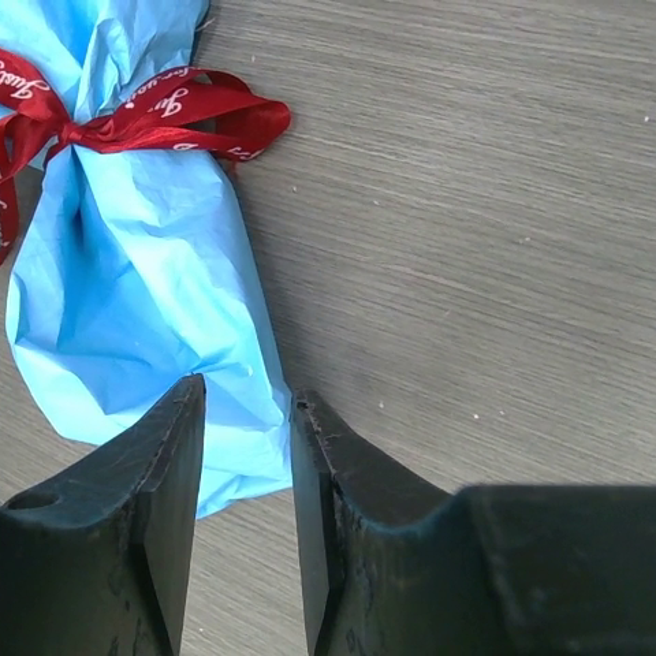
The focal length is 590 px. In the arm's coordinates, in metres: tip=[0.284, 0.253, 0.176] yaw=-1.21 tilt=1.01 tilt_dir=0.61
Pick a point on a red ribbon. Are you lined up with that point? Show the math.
Red ribbon: at (174, 101)
Spot straight below the gripper: (366, 388)
Gap right in the picture ≈ -0.083 m
Gap up in the picture ≈ 0.140 m
Picture right, in the arm's axes = (cos(yaw), sin(yaw)) = (cos(-1.21), sin(-1.21)) = (0.353, -0.936)
Picture up, in the arm's axes = (-sin(yaw), cos(yaw)) = (0.936, 0.353)
Move = gap right × picture right + gap up × picture up = -0.083 × (0.353, -0.936) + 0.140 × (0.936, 0.353) = (0.102, 0.127) m
Target = tip + move = (0.284, 0.253) + (0.102, 0.127) = (0.386, 0.380) m
Length of the move = √(0.102² + 0.127²) = 0.163 m
Lined up (within 0.02 m)? 0.163 ≥ 0.02, so no
